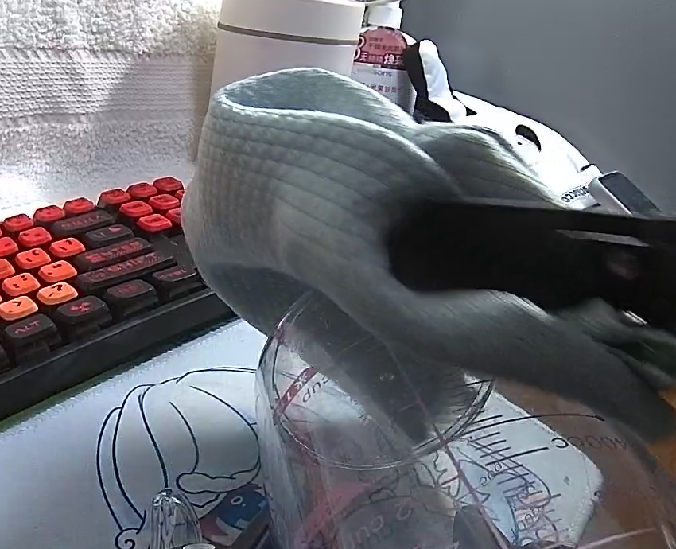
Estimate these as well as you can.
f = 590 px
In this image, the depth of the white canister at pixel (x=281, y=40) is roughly 34.4 centimeters.
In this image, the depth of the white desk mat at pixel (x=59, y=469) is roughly 16.9 centimeters.
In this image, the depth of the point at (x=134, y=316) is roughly 22.9 centimeters.
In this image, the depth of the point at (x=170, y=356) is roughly 23.1 centimeters.
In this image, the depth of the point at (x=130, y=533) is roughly 15.2 centimeters.
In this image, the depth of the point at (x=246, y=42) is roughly 33.3 centimeters.
